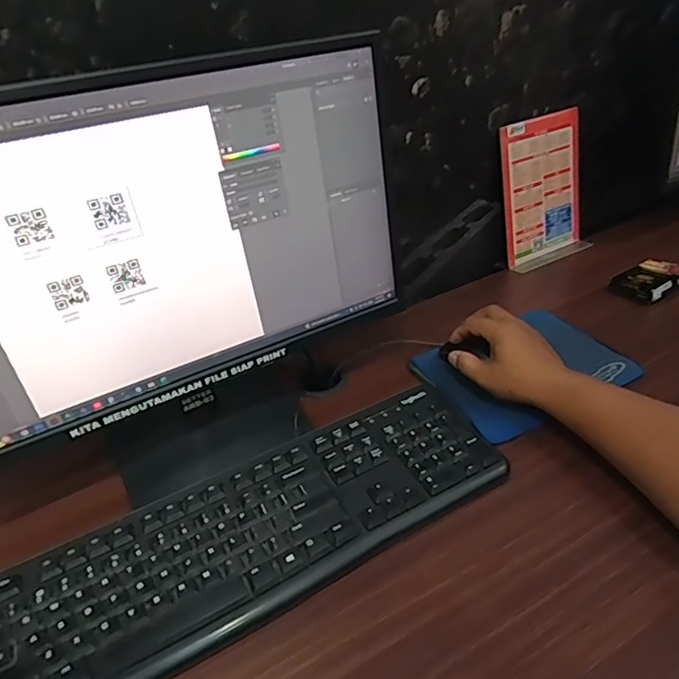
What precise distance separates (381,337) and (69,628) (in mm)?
435

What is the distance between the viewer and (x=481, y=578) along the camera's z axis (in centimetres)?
41.2

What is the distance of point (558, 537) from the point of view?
1.437 feet

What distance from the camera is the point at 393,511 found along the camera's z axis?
466 mm

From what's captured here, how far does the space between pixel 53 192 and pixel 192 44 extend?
218 mm

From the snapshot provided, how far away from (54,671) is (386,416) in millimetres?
334

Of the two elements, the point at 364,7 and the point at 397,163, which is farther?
the point at 397,163

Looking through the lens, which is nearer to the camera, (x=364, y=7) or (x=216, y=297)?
(x=216, y=297)

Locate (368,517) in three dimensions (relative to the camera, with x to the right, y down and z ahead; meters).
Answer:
(0.025, 0.150, 0.464)

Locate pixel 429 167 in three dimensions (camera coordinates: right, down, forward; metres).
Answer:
(0.122, -0.232, 0.731)

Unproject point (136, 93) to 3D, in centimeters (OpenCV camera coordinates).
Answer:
(-15.7, -19.1, 43.0)

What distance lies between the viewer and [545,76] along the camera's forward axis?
75.0cm

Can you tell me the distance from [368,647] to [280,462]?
0.188m

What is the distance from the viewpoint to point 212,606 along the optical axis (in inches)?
16.43

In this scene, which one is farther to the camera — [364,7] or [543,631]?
[364,7]

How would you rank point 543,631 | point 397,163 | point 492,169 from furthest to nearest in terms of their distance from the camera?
point 492,169
point 397,163
point 543,631

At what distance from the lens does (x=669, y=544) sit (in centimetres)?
42.1

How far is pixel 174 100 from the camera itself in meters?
0.444

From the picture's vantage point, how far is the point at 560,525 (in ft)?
1.469

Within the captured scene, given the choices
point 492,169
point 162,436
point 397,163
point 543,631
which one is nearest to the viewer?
point 543,631

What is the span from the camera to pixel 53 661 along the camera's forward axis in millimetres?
399

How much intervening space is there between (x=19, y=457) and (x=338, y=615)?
374 millimetres

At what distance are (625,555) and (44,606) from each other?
0.451 meters
